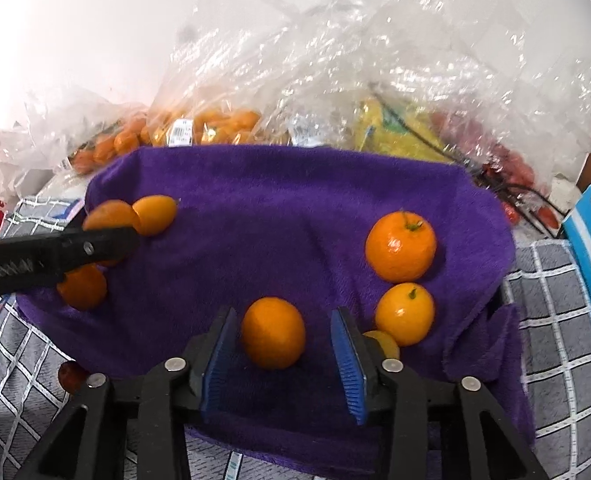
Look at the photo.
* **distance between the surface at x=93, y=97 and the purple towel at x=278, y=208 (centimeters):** 31.6
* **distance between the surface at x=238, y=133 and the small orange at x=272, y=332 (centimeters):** 22.6
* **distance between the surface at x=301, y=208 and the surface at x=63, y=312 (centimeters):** 21.0
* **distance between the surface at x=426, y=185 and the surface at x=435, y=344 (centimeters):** 12.2
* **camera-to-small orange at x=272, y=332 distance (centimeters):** 11.9
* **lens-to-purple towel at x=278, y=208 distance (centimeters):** 21.4
